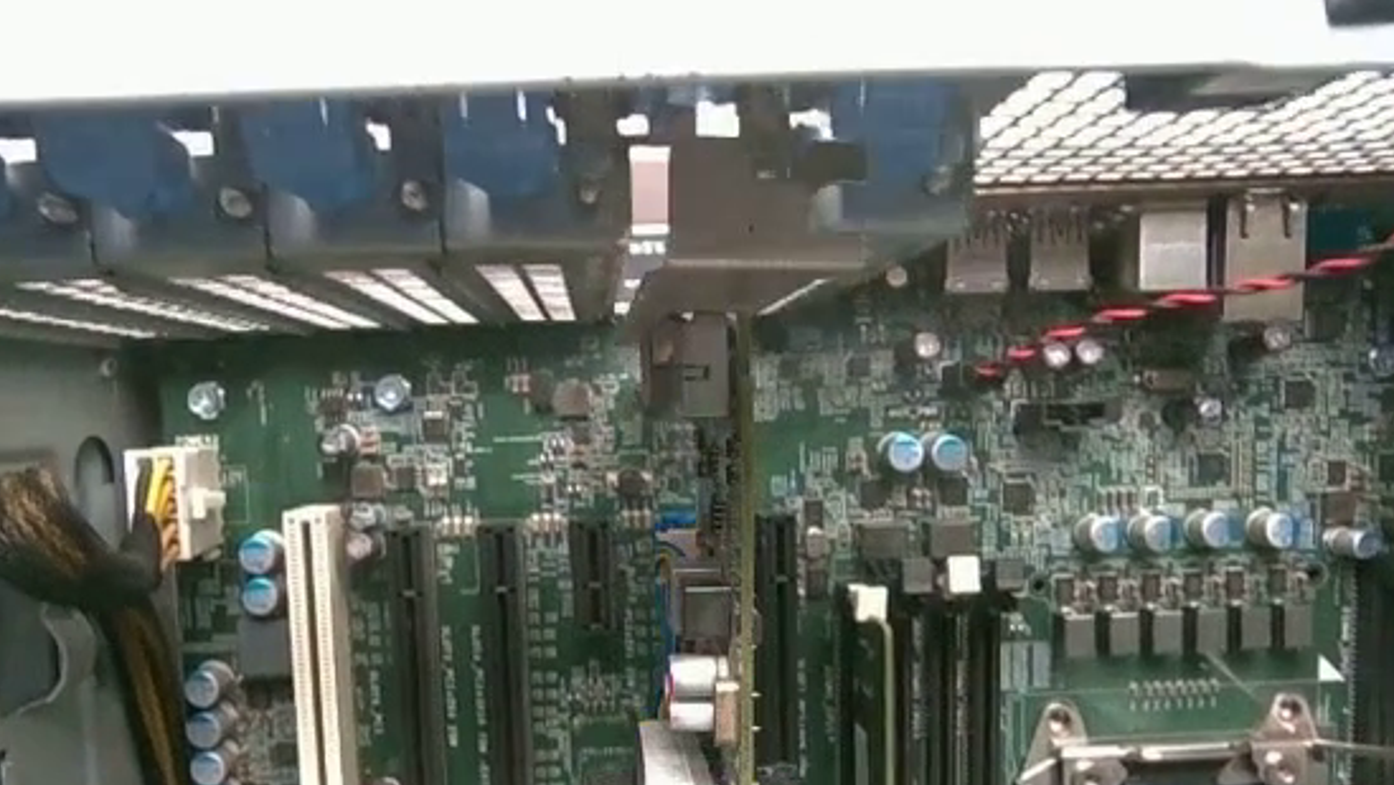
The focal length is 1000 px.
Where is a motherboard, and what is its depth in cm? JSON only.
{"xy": [1055, 565], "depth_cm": 23.2}
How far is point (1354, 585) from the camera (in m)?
0.235
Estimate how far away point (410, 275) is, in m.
0.137
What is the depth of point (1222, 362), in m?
0.229
